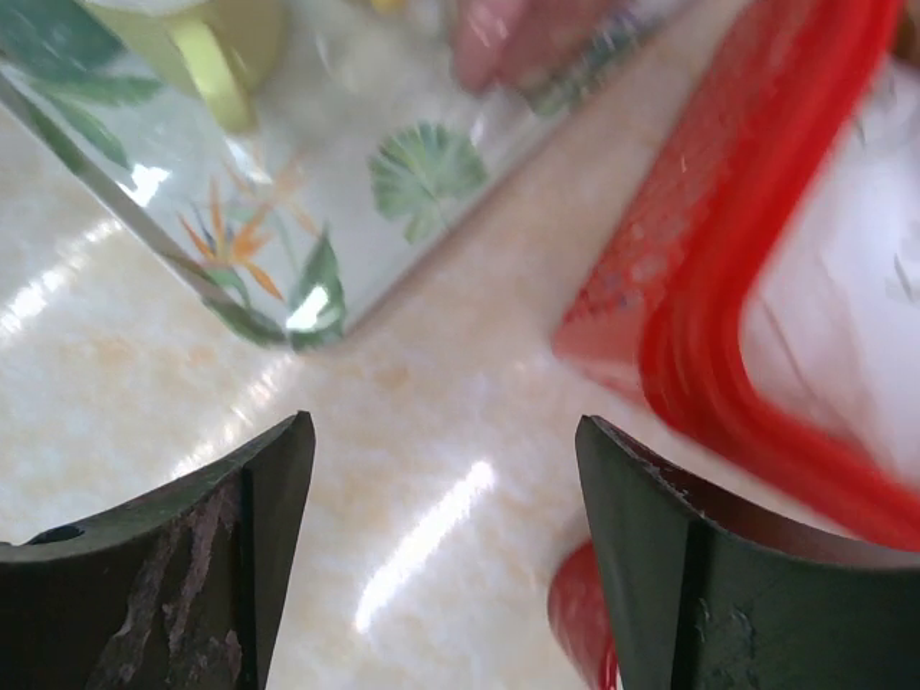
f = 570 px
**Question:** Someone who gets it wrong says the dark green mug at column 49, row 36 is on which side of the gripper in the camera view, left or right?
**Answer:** right

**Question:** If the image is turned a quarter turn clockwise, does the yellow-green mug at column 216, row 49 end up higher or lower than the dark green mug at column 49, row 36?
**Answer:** lower

